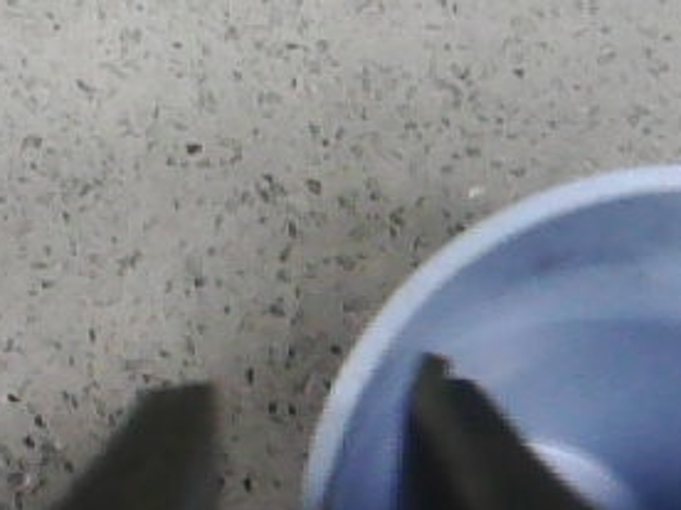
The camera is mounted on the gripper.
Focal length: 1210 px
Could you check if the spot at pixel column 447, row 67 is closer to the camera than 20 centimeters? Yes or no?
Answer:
No.
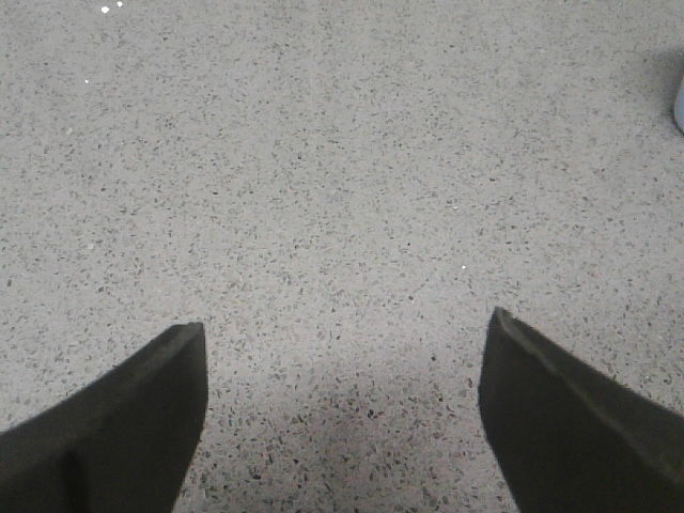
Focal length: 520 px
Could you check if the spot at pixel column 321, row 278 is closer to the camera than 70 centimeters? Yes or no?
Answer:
Yes.
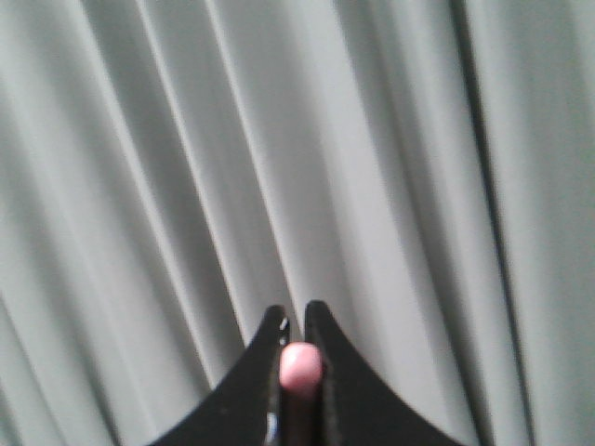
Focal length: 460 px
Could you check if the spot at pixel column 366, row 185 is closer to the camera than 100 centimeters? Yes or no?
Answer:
Yes.
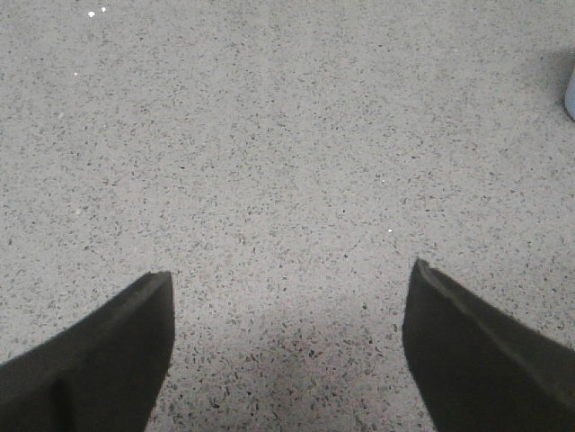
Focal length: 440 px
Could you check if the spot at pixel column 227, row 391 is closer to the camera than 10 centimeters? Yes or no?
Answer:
No.
